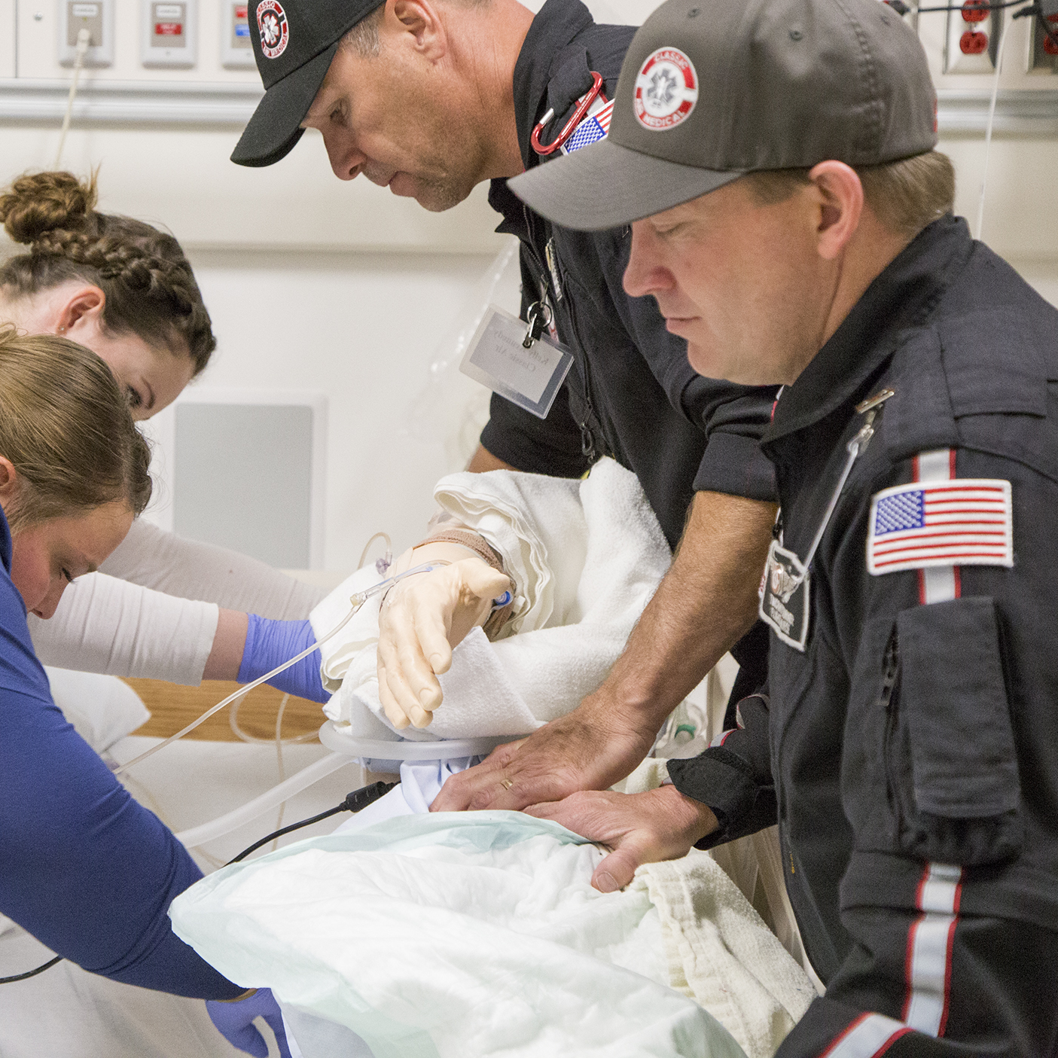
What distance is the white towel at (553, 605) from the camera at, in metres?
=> 1.71
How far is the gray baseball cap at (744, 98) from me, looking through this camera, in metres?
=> 1.19
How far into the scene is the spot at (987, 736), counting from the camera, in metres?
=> 1.11
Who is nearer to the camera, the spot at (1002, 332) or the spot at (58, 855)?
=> spot at (1002, 332)
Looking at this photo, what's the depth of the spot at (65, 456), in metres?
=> 1.50
